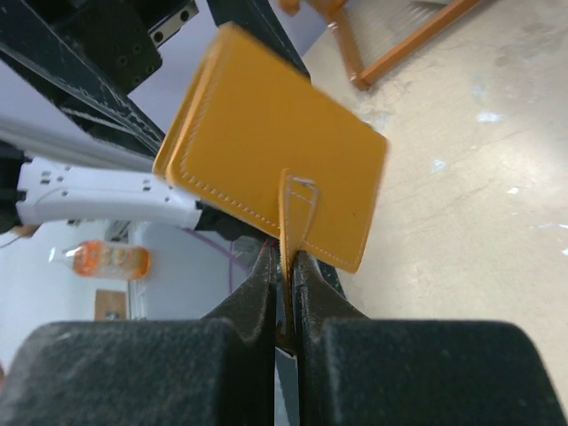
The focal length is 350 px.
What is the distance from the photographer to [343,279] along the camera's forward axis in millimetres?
462

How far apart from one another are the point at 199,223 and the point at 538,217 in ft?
1.245

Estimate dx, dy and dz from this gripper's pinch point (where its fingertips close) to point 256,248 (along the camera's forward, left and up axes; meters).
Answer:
(0.439, 0.056, -0.035)

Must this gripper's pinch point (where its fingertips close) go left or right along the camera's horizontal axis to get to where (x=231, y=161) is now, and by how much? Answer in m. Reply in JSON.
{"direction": "left", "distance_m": 0.021}

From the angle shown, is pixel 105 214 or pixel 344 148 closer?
pixel 344 148

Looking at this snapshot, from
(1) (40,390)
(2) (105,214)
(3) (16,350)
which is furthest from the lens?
(3) (16,350)

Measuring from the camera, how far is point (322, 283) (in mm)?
102

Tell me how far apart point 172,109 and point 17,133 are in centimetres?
27.3

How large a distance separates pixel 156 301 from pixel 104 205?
1.523 ft

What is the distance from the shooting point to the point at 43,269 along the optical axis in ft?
8.165

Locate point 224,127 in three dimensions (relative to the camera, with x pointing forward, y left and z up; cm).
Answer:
(13.3, 2.5, 3.5)

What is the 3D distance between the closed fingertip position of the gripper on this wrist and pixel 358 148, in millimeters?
58

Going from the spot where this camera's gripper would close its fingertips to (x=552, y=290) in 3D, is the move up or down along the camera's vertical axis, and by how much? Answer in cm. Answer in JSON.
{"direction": "down", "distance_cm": 4.8}

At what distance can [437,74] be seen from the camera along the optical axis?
1.378ft

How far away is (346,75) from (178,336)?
1.820ft

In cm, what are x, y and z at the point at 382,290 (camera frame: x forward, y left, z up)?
(41.7, -11.0, -8.7)

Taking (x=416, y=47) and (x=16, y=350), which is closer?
(x=416, y=47)

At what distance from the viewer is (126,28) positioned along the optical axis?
0.174 metres

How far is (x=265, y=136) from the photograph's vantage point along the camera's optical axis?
0.140 meters

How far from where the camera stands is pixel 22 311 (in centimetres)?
228.9

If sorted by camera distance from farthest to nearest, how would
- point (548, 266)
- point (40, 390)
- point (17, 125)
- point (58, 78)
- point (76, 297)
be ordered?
point (76, 297), point (17, 125), point (548, 266), point (58, 78), point (40, 390)

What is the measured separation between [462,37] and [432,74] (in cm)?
4.9

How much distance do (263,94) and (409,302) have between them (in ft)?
1.059

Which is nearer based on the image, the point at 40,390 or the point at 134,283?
the point at 40,390

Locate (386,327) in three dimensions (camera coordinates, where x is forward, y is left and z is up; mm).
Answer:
(34, -9, -11)

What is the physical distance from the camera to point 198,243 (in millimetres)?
729

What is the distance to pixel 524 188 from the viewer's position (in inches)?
13.02
